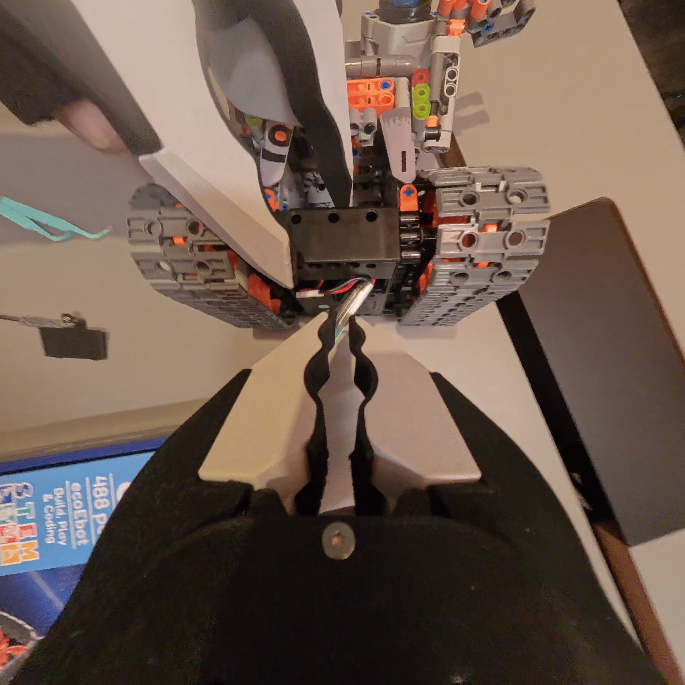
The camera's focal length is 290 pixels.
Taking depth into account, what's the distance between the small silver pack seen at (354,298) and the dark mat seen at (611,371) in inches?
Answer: 8.7 in
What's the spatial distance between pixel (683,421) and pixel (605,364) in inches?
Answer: 2.7 in
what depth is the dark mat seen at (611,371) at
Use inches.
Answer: 8.7 in
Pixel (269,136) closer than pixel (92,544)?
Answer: yes
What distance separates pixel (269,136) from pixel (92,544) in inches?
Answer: 9.9 in
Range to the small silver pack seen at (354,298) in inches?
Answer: 5.5 in
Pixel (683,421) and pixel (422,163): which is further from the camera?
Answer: pixel (683,421)
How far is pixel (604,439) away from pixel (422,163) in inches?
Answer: 9.4 in
